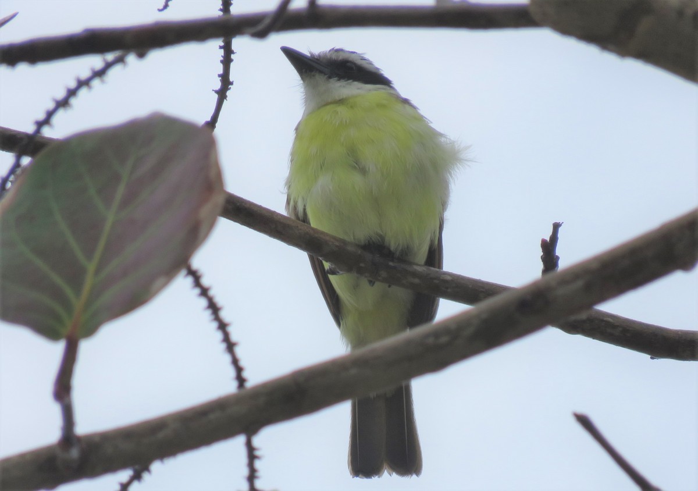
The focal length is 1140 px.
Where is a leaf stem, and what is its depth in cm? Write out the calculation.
Location: (67, 403)
Edge pixels: (67, 337), (68, 464)
Apparent span = √((68 - 67)² + (464 - 337)²) = 127 px
Real span ≈ 5.1 cm
Distance from the camera = focal length × real span / apparent span = 1140 × 5.1 / 127 = 45.8 cm
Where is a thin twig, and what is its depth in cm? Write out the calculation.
Location: (218, 323)
Edge pixels: (189, 264), (245, 384)
Apparent span = √((245 - 189)² + (384 - 264)²) = 132 px
Real span ≈ 7.0 cm
Distance from the camera = focal length × real span / apparent span = 1140 × 7.0 / 132 = 60.5 cm
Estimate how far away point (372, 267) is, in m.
0.76
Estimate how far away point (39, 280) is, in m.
0.47
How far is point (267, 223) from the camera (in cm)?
69.4
